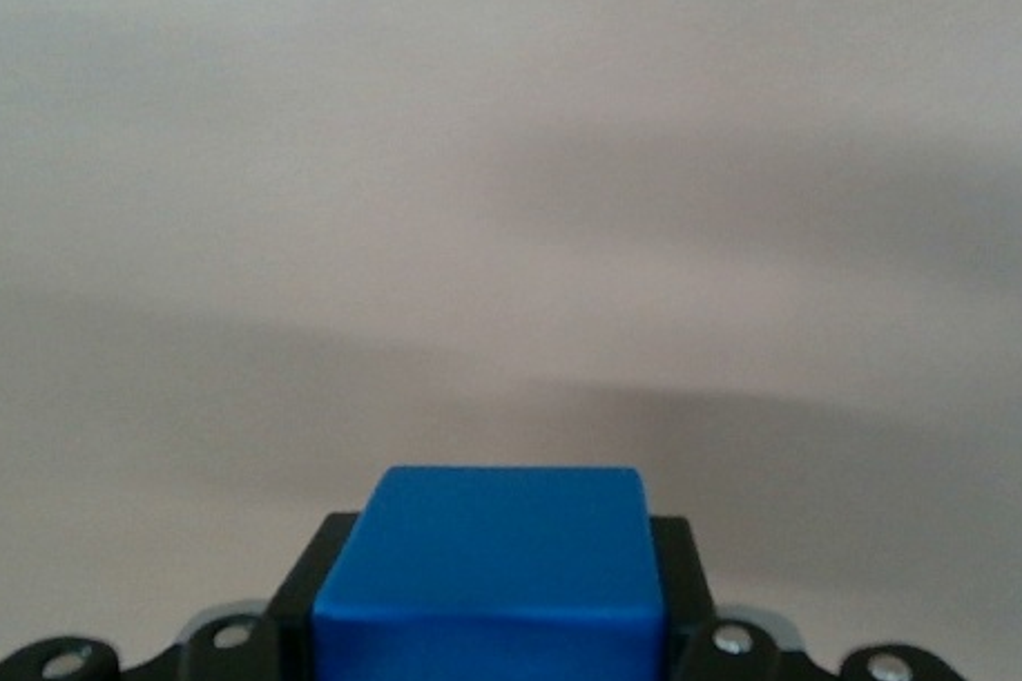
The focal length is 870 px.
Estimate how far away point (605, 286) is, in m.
0.241
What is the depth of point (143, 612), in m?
0.277
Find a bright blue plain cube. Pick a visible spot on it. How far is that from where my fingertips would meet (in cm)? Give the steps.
Where the fingertips would meet: at (513, 563), depth ≈ 16.4 cm
Bright blue plain cube: at (487, 615), depth ≈ 11.8 cm
Ahead = object depth - fingertip depth = 11.8 - 16.4 = -4.6 cm
Right of the fingertips ≈ 0.0 cm
Down from the fingertips ≈ -1.0 cm
Distance = √(ahead² + right² + down²) = √((-4.6)² + 0.0² + (-1.0)²) = 4.7 cm
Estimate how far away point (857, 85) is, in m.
0.223
